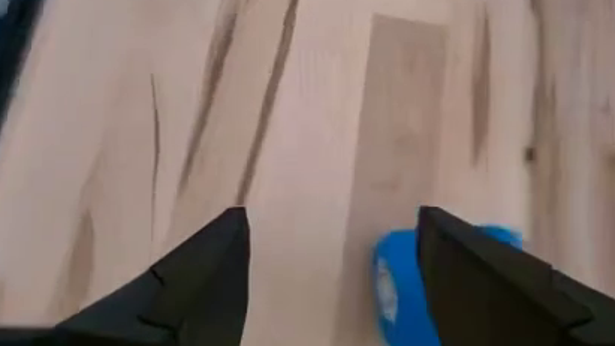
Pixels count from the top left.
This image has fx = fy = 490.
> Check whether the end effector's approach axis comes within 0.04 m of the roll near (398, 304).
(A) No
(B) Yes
A
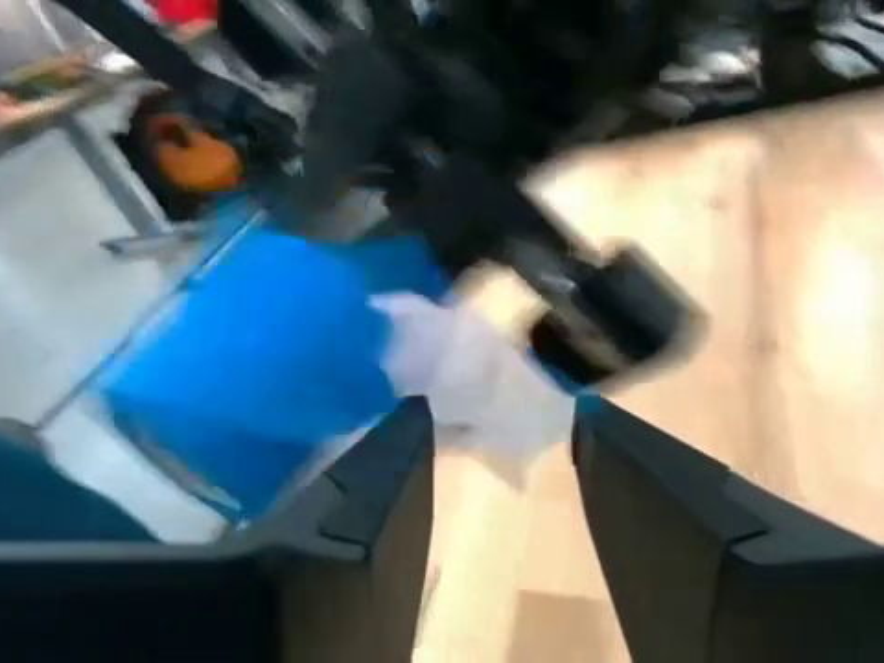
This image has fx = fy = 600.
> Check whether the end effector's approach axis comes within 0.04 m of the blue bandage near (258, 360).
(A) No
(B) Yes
A
